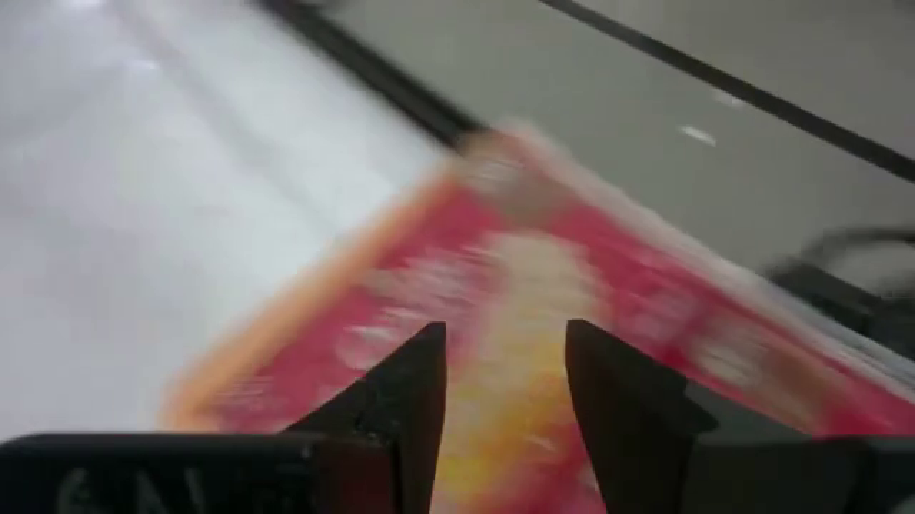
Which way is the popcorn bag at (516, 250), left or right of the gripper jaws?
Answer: right
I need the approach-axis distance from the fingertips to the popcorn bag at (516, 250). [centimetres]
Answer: 7.3
